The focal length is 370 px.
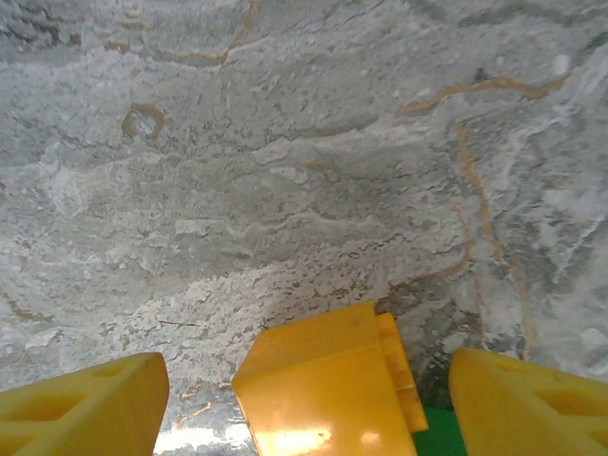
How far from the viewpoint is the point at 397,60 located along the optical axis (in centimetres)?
10.6

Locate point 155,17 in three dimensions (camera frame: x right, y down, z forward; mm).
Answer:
(-46, -65, 113)

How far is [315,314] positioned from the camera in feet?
0.392

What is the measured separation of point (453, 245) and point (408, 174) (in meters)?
0.026

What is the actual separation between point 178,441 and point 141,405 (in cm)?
6.4

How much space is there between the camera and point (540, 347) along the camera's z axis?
0.370ft

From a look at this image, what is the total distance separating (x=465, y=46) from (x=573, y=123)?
1.48 inches

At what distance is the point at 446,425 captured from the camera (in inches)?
4.35

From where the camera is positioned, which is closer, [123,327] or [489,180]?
[489,180]

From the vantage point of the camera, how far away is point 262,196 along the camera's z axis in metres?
0.116

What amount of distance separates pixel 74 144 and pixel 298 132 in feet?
0.245

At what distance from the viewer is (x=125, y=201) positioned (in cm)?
12.2

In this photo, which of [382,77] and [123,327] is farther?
[123,327]

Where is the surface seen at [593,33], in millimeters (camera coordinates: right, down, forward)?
(78, -53, 100)

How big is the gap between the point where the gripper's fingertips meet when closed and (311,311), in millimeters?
28

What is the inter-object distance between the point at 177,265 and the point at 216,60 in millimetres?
66

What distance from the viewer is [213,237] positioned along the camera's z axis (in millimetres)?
120

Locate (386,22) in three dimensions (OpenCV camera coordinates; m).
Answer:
(0.023, -0.059, 0.105)

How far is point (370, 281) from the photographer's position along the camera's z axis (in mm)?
116

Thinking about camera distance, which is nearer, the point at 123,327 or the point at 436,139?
the point at 436,139

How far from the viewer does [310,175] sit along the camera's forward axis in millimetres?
114

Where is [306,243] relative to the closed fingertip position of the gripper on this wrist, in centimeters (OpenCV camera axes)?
(-0.1, -3.1, 2.3)

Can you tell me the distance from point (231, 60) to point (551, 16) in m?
0.091

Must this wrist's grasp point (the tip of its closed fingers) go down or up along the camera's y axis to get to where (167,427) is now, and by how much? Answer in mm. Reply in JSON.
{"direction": "down", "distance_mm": 35}

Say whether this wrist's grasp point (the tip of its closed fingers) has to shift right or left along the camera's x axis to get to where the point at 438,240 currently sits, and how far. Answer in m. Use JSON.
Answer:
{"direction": "right", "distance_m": 0.039}
